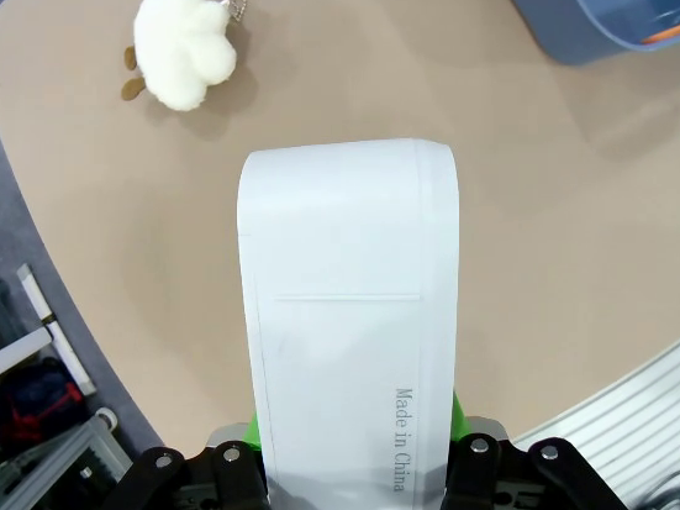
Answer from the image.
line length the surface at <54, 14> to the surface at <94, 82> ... 9.1 cm
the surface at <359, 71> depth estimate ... 30.3 cm
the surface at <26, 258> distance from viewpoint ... 127.7 cm
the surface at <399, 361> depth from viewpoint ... 9.4 cm
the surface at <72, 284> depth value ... 34.2 cm
